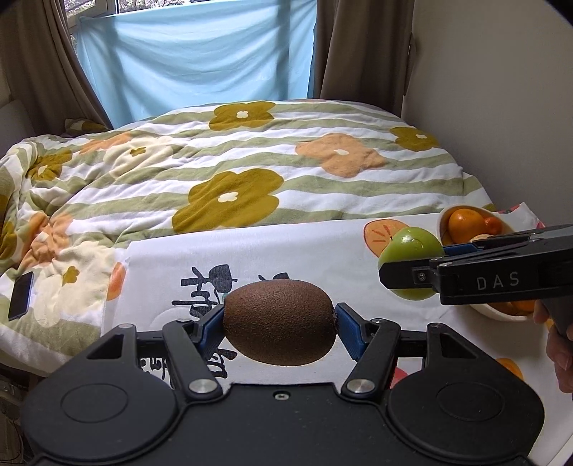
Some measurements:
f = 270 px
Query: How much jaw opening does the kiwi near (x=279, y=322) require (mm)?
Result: 55
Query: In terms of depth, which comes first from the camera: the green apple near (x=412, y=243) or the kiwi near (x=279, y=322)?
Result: kiwi
